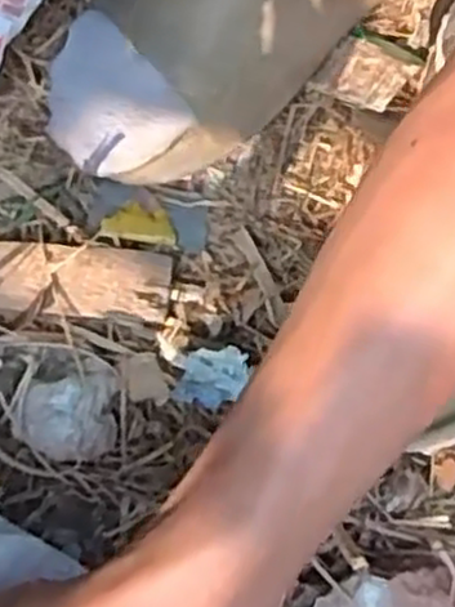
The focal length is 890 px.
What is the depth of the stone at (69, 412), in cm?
41.3
